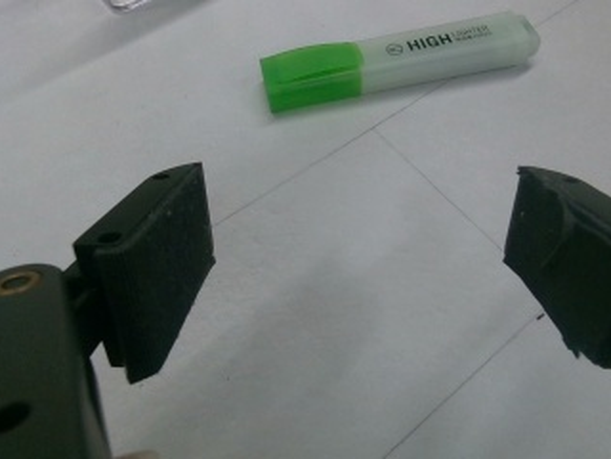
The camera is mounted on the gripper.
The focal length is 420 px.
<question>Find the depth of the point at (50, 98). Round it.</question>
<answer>Around 19 cm.</answer>
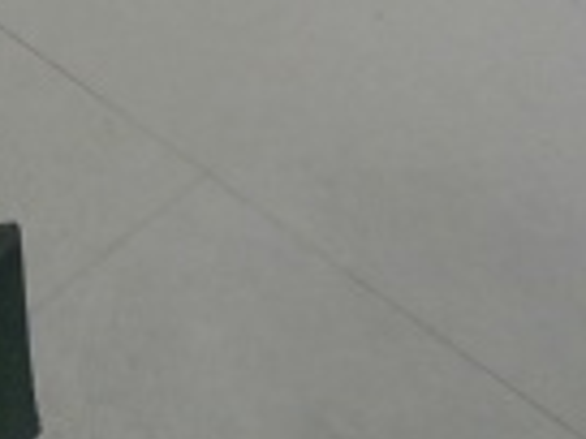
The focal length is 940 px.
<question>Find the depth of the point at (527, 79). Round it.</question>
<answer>Around 21 cm.</answer>
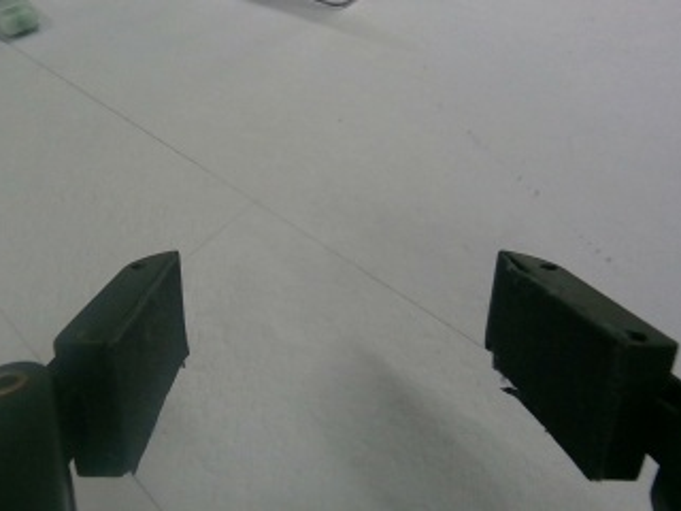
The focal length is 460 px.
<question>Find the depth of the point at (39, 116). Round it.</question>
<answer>Around 21 cm.</answer>
